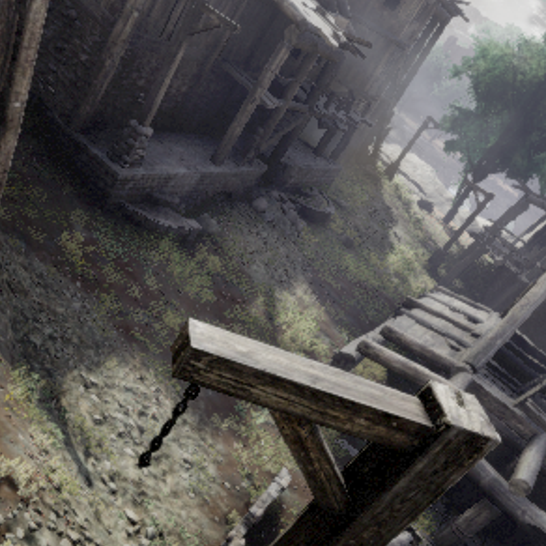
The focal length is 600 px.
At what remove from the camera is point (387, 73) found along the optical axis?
111ft

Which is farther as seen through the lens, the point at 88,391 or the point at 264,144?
the point at 264,144

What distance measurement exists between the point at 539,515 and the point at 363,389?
44.9 feet

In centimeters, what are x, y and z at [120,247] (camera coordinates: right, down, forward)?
(-410, -68, 1542)

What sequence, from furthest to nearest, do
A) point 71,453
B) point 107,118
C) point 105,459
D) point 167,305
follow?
1. point 107,118
2. point 167,305
3. point 105,459
4. point 71,453

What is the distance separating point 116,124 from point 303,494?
1200 cm

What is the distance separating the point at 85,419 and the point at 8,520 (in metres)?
4.41

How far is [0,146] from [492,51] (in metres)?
37.4

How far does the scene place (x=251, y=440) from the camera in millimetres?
13807

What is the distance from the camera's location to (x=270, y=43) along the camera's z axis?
22.9 metres

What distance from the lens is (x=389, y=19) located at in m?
31.3

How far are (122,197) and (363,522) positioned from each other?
47.5 ft

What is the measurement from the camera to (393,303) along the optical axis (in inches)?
1057

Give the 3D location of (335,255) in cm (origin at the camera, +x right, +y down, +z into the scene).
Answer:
(235, -76, 2602)

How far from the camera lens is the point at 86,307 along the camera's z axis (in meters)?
13.0

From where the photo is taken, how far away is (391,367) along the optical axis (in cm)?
1576

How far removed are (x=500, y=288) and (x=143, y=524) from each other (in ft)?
90.8

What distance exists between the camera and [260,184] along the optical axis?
24.7 metres

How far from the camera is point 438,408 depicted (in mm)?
2953

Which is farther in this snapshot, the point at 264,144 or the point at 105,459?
the point at 264,144

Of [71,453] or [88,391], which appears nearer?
[71,453]

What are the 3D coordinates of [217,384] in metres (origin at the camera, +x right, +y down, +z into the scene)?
(-0.25, 0.47, 2.54)

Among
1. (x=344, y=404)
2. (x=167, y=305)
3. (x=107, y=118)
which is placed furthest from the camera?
(x=107, y=118)
